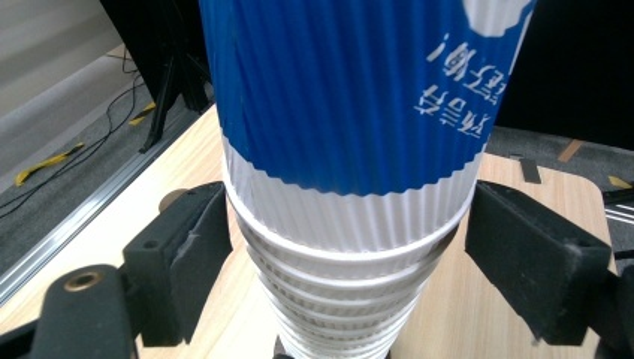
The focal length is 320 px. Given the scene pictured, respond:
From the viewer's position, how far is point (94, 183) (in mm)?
1301

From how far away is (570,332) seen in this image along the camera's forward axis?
2.65 inches

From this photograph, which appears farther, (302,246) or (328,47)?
(302,246)

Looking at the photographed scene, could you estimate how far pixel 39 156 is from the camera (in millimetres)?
1402

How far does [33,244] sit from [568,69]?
1883 mm

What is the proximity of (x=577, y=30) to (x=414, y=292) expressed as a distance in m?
1.216

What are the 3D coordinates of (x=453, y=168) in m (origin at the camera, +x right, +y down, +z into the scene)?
(0.027, -0.002, 0.063)

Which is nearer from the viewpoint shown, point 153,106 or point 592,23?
point 592,23

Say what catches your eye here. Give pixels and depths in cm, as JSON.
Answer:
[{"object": "blue cup", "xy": [344, 90], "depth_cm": 4.9}]

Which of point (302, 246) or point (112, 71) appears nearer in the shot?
point (302, 246)

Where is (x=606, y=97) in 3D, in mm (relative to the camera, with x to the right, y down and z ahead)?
(953, -266, 1054)

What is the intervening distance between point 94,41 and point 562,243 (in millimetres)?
1823

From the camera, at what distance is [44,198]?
125.1 cm

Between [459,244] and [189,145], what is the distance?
408 millimetres

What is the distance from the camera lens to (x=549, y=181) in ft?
1.456

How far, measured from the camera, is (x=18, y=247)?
110.9 centimetres

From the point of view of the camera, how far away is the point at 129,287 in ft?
0.211

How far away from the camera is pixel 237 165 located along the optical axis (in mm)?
69
